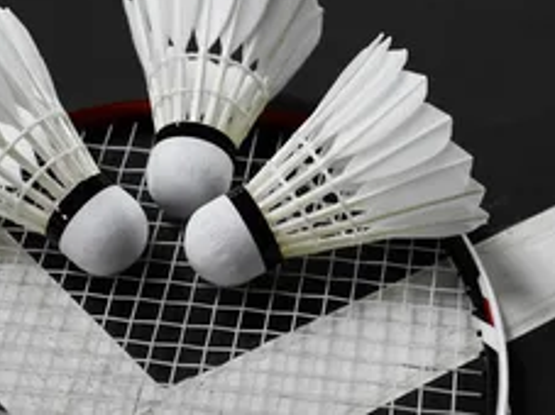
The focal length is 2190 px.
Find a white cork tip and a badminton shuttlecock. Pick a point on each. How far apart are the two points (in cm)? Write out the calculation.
White cork tip: pixel (106, 233), depth ≈ 62.3 cm
Badminton shuttlecock: pixel (345, 179), depth ≈ 60.9 cm
Offset across the image ≈ 6.9 cm
Depth offset = 62.3 - 60.9 = 1.4 cm
Distance = sqrt(offset across the image^2 + depth offset^2) = sqrt(6.9^2 + 1.4^2) = 7.0 cm
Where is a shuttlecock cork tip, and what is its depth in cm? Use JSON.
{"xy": [231, 240], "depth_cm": 62.0}
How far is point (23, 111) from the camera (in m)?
0.633
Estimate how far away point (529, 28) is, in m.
0.735
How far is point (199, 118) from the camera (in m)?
0.646
